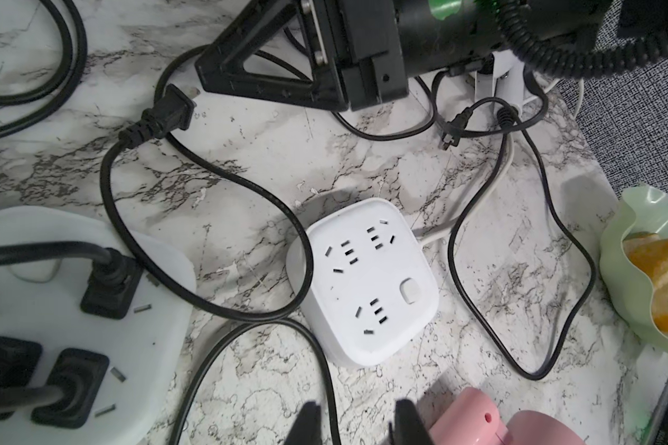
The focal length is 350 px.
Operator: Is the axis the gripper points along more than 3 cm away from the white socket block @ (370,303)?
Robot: yes
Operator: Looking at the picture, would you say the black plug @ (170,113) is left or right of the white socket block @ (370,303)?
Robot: left
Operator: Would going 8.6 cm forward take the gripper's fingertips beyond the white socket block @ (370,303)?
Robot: no
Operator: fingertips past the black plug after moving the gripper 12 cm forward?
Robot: no
